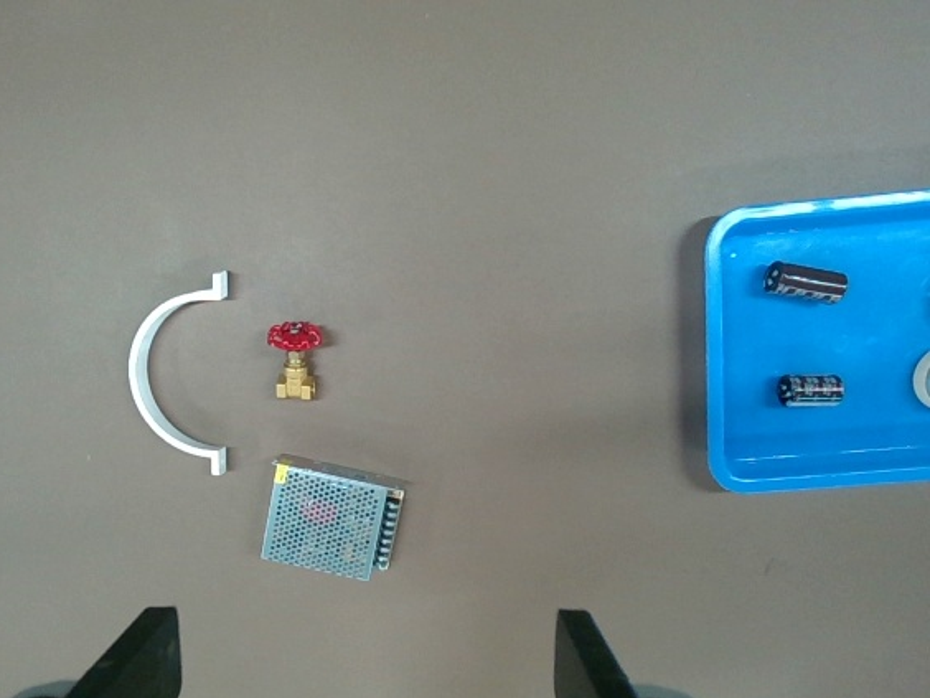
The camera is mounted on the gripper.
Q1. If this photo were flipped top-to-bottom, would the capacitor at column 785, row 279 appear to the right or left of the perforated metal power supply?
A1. Right.

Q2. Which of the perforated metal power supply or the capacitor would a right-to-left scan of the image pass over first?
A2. The capacitor.

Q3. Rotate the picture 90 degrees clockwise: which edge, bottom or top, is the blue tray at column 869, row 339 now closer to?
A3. Bottom.

